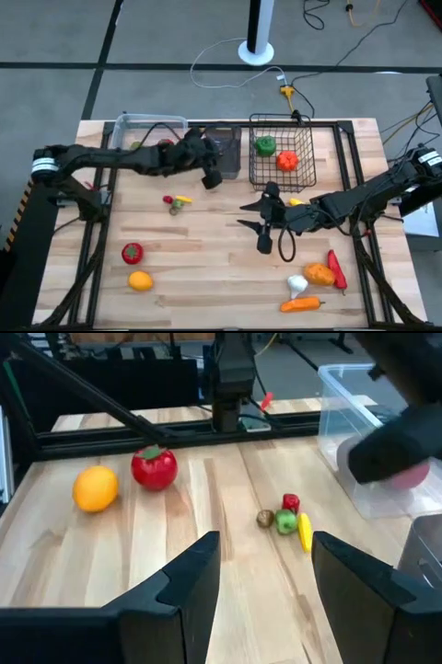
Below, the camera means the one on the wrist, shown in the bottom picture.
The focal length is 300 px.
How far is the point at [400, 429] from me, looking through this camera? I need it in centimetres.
approximately 16.2 cm
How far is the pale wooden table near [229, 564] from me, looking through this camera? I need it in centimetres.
approximately 37.5 cm
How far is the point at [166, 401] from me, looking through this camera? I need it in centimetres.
approximately 144.6 cm
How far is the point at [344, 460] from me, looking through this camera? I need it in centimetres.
approximately 46.2 cm
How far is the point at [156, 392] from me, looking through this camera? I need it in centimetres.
approximately 143.2 cm
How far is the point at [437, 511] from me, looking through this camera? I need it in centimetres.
approximately 42.4 cm
